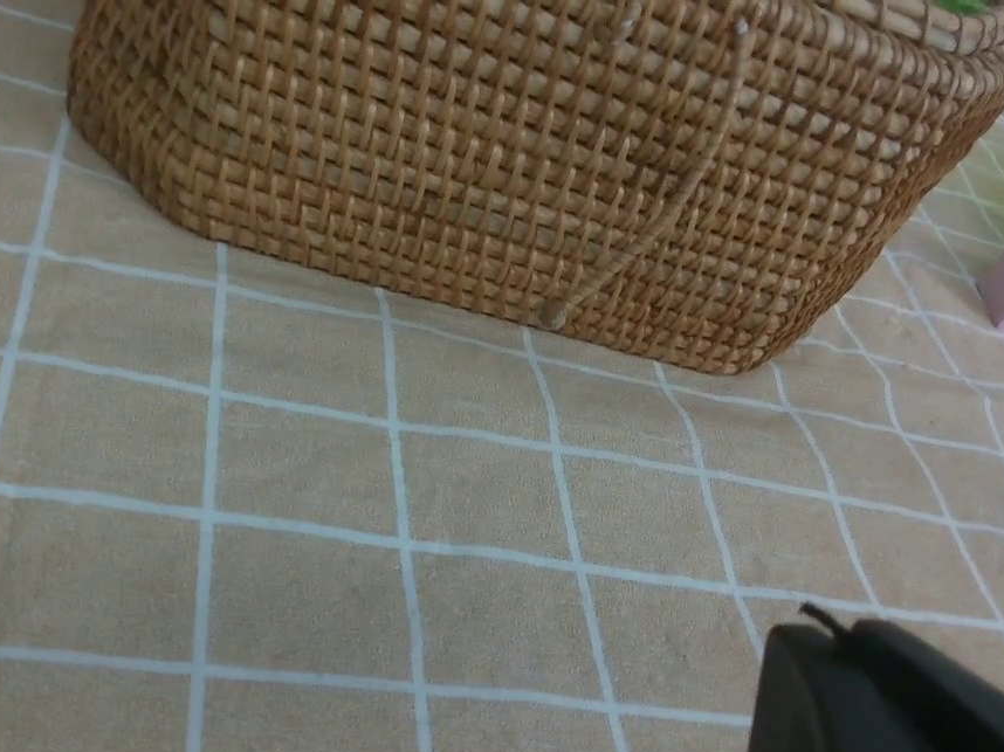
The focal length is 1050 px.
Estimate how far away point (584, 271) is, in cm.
31.2
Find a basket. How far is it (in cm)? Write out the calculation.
Location: (631, 173)
Edge pixels: (136, 186), (932, 186)
Size in the image = 932 − 136 = 796 px
Physical size ≈ 23.1 cm
Depth = focal length × physical size ÷ size in the image = 1050 × 23.1 ÷ 796 = 30.5 cm
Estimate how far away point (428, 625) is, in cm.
24.8
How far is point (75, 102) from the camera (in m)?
0.324
